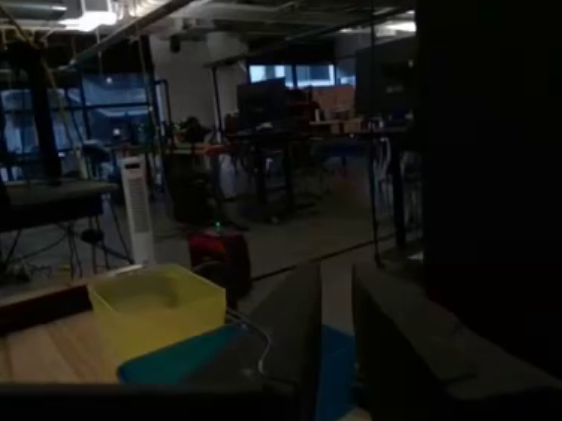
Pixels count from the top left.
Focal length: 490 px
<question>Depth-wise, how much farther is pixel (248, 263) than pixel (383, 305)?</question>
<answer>Depth-wise, pixel (248, 263) exceeds pixel (383, 305) by 296 centimetres.</answer>
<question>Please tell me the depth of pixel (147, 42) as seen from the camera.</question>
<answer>Relative to the camera, pixel (147, 42) sits at a depth of 474 centimetres.</answer>
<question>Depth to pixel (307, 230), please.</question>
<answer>Pixel (307, 230) has a depth from the camera of 422 centimetres.</answer>
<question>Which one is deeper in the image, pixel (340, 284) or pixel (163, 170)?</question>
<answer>Of pixel (163, 170) and pixel (340, 284), the one with the larger depth is pixel (163, 170).</answer>
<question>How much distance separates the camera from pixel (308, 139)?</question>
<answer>In camera coordinates, pixel (308, 139) has a depth of 467 centimetres.</answer>
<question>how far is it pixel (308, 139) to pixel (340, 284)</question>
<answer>The straight-line distance between pixel (308, 139) and pixel (340, 284) is 205 centimetres.</answer>
